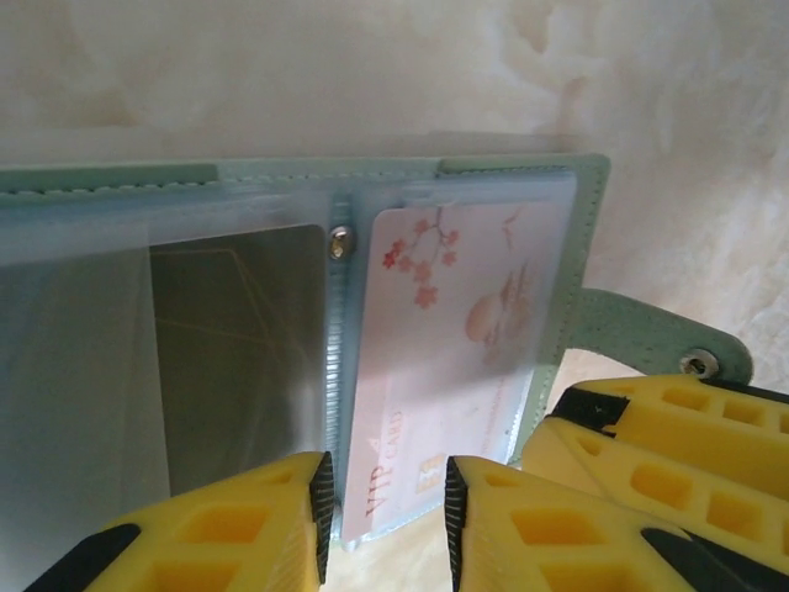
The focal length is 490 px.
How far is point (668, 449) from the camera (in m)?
0.116
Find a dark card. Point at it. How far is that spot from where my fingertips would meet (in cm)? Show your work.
Where the fingertips would meet: at (390, 477), depth ≈ 9.4 cm
Dark card: at (234, 358), depth ≈ 8.8 cm
Ahead = object depth − fingertip depth = 8.8 − 9.4 = -0.6 cm
Right of the fingertips ≈ -2.8 cm
Down from the fingertips ≈ -2.4 cm
Distance = √(ahead² + right² + down²) = √((-0.6)² + (-2.8)² + (-2.4)²) = 3.7 cm
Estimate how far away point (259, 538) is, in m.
0.061
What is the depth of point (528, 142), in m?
0.116
